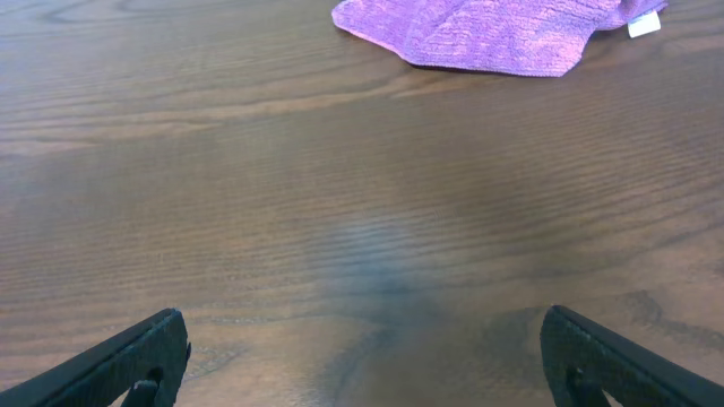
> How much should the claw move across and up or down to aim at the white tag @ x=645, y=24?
Right by 24 centimetres / up by 8 centimetres
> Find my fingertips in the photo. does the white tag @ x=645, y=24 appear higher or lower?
Higher
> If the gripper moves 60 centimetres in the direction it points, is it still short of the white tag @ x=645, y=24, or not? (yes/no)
No
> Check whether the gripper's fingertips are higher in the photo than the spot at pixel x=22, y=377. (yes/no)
Yes
